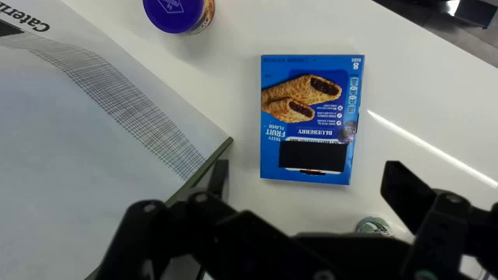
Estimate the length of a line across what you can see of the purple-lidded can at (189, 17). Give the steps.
True span ≈ 9.4 cm
Edge pixels: (148, 17), (213, 17)
Span in pixels = 213 - 148 = 65 px
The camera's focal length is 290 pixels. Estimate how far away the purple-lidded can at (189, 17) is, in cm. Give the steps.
Depth = focal length · true span / span in pixels = 290 · 9.4 / 65 = 41.9 cm
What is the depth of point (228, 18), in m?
0.445
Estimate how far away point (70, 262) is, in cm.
23.8
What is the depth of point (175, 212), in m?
0.113
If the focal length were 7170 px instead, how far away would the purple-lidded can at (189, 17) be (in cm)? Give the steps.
Depth = focal length · true span / span in pixels = 7170 · 9.4 / 65 = 1036.9 cm
